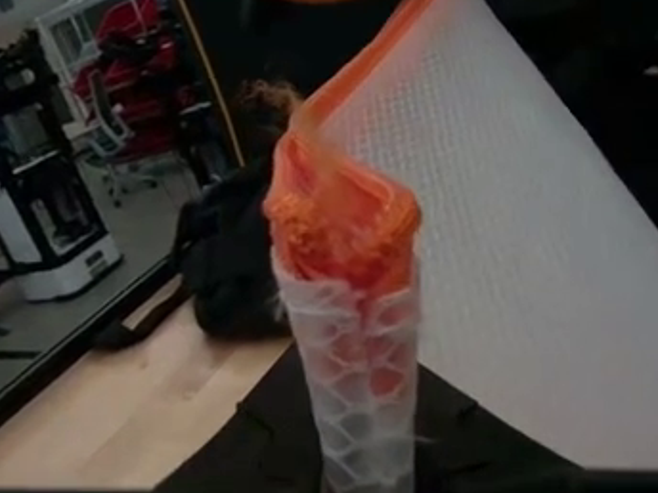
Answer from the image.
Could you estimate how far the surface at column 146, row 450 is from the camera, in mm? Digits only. 386
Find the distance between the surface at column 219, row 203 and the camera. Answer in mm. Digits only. 552
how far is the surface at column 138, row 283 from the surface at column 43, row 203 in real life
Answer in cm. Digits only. 310.5
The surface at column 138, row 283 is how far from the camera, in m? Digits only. 0.610
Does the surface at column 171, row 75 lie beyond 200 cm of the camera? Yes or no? yes
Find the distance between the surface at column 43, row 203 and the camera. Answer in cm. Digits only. 335.5
